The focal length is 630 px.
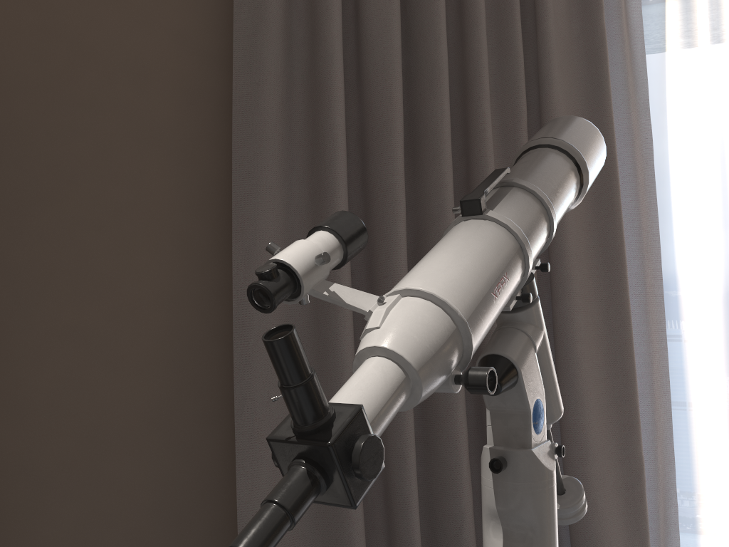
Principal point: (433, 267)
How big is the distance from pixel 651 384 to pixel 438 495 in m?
0.59

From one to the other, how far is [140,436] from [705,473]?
1.37m

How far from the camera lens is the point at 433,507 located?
4.26 feet

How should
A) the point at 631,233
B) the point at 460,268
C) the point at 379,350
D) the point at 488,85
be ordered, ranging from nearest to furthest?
the point at 379,350, the point at 460,268, the point at 488,85, the point at 631,233

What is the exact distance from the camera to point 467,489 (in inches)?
49.9

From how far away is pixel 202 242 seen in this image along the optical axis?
1.32 m

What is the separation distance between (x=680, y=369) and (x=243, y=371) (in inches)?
44.4

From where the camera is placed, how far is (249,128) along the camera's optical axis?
4.20ft

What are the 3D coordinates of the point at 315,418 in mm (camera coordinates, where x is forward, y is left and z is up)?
(418, 79, -101)

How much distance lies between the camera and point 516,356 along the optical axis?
709mm

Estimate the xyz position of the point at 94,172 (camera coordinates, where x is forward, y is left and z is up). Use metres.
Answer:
(1.26, 0.68, 0.19)

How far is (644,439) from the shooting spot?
1.48 m

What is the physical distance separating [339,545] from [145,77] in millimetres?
1023

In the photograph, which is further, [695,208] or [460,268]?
[695,208]

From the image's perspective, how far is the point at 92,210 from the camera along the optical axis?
1250 millimetres

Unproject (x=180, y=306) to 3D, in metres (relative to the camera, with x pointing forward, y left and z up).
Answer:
(1.29, 0.52, -0.08)

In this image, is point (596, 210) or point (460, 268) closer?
point (460, 268)

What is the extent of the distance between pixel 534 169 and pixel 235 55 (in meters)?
0.79

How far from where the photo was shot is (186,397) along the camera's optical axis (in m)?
1.28

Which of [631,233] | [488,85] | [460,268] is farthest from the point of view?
[631,233]

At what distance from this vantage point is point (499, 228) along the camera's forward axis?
0.66m

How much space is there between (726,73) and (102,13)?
5.30 ft
